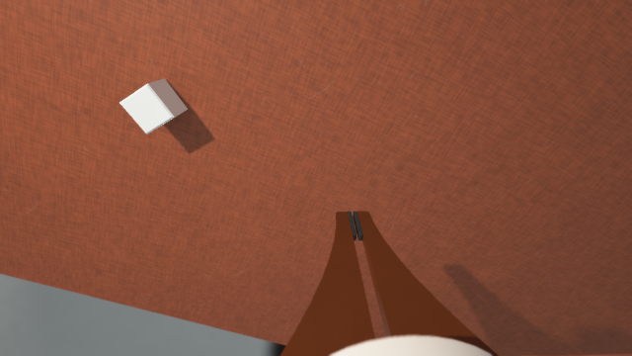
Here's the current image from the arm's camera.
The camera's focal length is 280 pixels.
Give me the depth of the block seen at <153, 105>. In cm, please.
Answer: The distance from the camera to the block seen at <153, 105> comes out to 21.7 centimetres.
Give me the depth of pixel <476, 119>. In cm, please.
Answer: The distance from the camera to pixel <476, 119> comes out to 25.6 centimetres.
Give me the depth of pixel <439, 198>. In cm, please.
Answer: The distance from the camera to pixel <439, 198> comes out to 29.4 centimetres.
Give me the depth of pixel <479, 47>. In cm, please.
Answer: The distance from the camera to pixel <479, 47> comes out to 22.9 centimetres.
